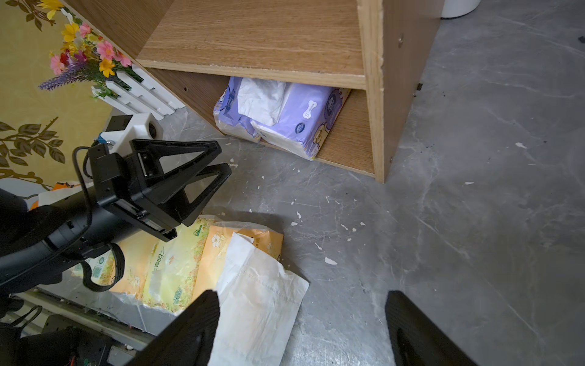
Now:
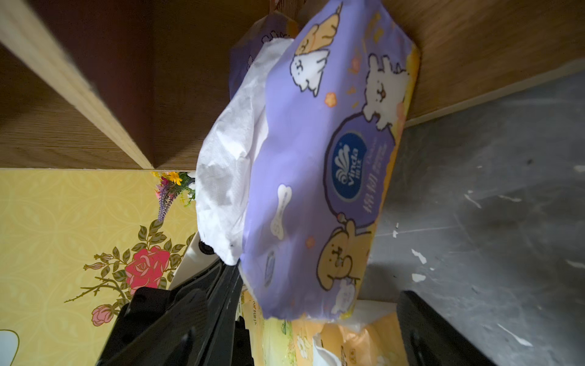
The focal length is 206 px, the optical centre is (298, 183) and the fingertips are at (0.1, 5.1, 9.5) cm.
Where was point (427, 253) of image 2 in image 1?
[302, 214]
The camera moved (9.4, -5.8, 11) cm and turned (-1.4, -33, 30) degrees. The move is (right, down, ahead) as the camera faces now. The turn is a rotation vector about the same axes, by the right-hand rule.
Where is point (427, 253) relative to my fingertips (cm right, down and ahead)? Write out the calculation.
Same point in image 1: (302, 214)
Lens distortion: small
Corrected for the turn = (302, 214) rotated by (1.4, 33, -30) degrees = (450, 172)
Disparity in y = 172 - 253 = -81 px
Pixels from centre = 172 - 183 = -11 px
Depth = (focal length × move down - pixels from centre × move ahead) / disparity = (206 × (-5.8) - (-11) × 11) / (-81) = (-1194.8 - (-121)) / (-81) = -1073.8 / (-81) = 13.3 cm
Right of the camera ≈ 8.3 cm
Down from the camera ≈ 4.2 cm
Offset = (right, down, depth) - fingertips = (8.3, 4.2, 13.3) - (0.1, 5.1, 9.5) = (8.2, -0.9, 3.8) cm
Between the fingers? no
